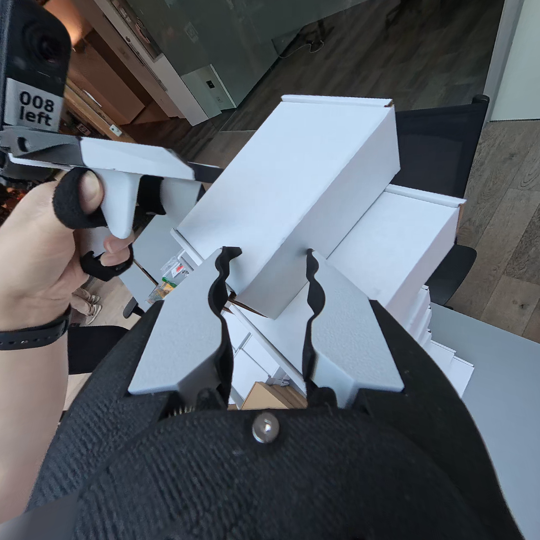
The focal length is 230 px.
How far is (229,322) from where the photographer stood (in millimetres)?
880

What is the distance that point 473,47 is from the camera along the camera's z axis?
2.15 metres

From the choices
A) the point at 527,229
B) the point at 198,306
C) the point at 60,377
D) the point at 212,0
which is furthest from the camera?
the point at 212,0

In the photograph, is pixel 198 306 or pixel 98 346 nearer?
pixel 198 306

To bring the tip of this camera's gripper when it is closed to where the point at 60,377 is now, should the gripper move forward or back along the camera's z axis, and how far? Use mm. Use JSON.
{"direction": "forward", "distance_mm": 84}

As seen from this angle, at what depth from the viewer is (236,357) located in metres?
0.79

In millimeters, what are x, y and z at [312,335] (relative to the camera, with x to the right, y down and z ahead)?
(15, 22, 77)

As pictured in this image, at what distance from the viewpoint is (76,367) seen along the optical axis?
3.822 feet

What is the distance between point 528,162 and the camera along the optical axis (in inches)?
57.46

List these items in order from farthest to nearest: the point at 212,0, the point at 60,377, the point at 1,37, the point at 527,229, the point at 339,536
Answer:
the point at 212,0, the point at 527,229, the point at 60,377, the point at 1,37, the point at 339,536

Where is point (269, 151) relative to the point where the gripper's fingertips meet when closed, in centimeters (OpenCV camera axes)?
(0.1, -8.0, 2.4)

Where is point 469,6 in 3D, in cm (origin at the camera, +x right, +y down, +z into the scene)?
(214.6, -284.3, 244.0)

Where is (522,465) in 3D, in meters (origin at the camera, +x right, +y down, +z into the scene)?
(0.561, 0.435, 0.503)

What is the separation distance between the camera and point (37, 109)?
6.87 inches

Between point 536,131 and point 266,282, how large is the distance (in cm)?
245.5

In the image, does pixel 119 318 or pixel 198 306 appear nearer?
pixel 198 306

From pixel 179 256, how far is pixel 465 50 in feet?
10.74

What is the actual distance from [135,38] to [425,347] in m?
5.84

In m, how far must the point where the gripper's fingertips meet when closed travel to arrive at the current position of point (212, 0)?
3.51

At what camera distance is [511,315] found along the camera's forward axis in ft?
3.83

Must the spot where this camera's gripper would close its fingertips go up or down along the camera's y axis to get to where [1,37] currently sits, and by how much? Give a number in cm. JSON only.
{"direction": "up", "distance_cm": 13.3}

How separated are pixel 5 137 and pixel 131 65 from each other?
6935 millimetres

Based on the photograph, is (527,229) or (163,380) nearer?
(163,380)

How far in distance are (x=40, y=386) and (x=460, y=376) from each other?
0.81 m

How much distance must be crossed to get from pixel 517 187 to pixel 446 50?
1.96 m

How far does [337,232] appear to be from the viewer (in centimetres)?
16.4

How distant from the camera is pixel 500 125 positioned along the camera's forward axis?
5.458 ft
